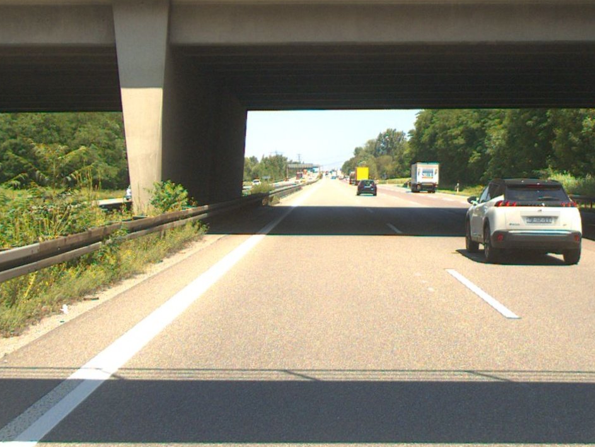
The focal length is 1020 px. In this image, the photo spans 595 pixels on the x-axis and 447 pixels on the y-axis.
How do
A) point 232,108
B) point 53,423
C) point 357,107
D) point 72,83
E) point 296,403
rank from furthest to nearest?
1. point 357,107
2. point 232,108
3. point 72,83
4. point 296,403
5. point 53,423

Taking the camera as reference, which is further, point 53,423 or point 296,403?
point 296,403

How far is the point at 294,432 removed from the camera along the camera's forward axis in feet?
20.4

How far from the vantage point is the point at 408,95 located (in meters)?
46.4

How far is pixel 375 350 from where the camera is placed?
30.2 feet

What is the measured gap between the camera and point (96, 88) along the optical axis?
40386 mm

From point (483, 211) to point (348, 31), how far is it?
322 inches

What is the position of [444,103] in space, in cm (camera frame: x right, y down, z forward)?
(713, -555, 4915)

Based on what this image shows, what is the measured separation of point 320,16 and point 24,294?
16.5m

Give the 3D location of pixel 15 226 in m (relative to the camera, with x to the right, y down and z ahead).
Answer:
(-3.74, 0.03, 13.77)

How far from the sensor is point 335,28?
26624 mm

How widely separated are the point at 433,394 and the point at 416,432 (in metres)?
1.12

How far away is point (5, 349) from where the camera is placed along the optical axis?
9380 millimetres

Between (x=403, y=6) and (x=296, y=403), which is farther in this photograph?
(x=403, y=6)

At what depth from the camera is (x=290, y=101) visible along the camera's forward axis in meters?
46.3

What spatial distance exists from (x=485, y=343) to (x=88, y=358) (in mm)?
3629

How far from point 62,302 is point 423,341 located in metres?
4.65

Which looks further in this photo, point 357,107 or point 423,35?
point 357,107

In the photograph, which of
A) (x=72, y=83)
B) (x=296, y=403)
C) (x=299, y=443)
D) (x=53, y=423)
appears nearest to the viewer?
(x=299, y=443)

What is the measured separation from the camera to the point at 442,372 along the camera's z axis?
8102 millimetres

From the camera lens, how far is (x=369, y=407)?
22.6 feet

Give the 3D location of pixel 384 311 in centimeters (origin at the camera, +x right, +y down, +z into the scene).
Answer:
(101, 97, 1180)

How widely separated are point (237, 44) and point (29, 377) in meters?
19.4
